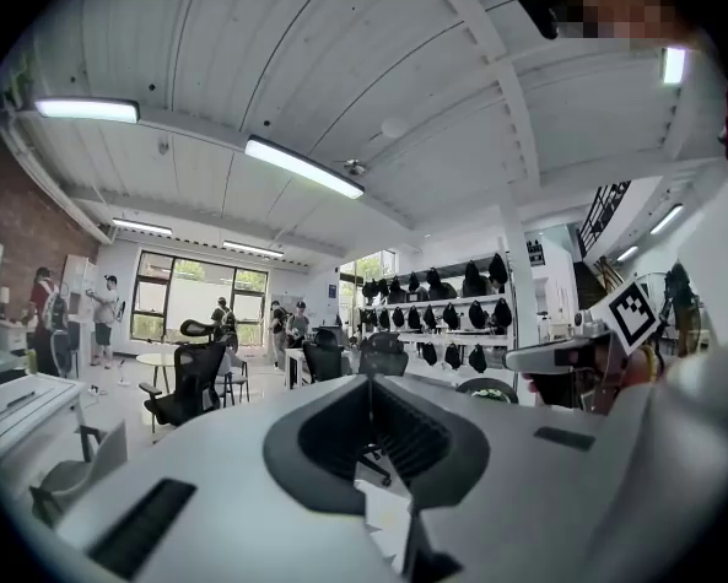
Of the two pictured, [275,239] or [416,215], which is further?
[275,239]

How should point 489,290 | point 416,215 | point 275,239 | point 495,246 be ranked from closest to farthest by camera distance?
point 489,290, point 416,215, point 275,239, point 495,246

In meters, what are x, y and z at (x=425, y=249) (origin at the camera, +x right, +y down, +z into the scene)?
(2.616, -1.779, 7.543)

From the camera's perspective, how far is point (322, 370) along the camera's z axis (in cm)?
159.1

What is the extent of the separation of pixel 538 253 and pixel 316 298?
29.660 ft

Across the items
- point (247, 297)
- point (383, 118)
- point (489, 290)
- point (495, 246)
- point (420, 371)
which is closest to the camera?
point (383, 118)

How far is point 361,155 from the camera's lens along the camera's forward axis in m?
1.65

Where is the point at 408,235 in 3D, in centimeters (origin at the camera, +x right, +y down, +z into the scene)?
(75.2, -96.3, 301.9)

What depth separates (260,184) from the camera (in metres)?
1.99

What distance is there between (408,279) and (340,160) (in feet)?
5.35

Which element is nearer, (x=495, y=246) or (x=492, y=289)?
(x=492, y=289)

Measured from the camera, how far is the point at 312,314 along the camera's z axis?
4.95 metres

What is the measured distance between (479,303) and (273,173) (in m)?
2.67

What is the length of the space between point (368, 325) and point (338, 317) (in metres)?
2.70

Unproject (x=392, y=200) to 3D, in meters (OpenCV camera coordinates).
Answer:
(0.396, -1.281, 2.424)

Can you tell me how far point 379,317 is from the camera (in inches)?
98.07

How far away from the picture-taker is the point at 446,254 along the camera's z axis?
6908 millimetres

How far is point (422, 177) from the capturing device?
1937mm

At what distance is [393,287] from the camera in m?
2.43

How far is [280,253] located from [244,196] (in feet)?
4.71

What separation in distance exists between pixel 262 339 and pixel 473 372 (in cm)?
437.2

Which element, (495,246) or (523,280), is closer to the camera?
(523,280)

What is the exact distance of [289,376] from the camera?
2570mm
